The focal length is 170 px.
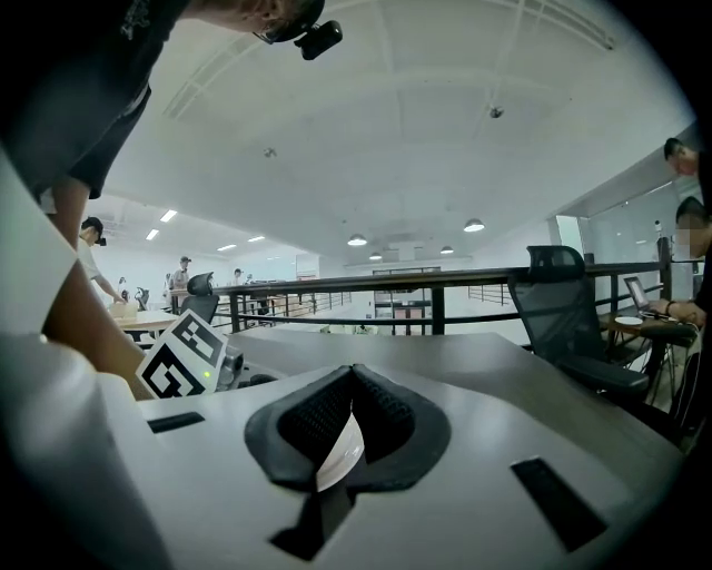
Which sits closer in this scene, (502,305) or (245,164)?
(245,164)

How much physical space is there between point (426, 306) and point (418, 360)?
6.846 metres

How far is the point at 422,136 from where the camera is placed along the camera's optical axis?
230.5 cm

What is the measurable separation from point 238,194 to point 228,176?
39.9 cm

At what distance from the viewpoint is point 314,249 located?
5.363 metres

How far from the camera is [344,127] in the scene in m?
2.177

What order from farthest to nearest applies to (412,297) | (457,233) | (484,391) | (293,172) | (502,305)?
(412,297) → (457,233) → (502,305) → (293,172) → (484,391)

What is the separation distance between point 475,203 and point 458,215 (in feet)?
2.021

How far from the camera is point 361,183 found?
141.39 inches

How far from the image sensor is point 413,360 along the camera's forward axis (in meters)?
0.459

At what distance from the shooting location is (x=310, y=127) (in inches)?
82.89

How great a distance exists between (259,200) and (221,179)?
0.928 metres

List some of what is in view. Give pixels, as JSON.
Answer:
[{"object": "black chair", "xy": [573, 307]}]

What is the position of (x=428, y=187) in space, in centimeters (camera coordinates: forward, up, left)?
(364.8, 231.0, -181.6)

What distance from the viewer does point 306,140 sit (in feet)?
7.738

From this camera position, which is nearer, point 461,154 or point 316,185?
point 461,154

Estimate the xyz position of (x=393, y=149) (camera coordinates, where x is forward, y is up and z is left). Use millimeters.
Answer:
(2658, 2478, -715)

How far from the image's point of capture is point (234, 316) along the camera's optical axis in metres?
1.136
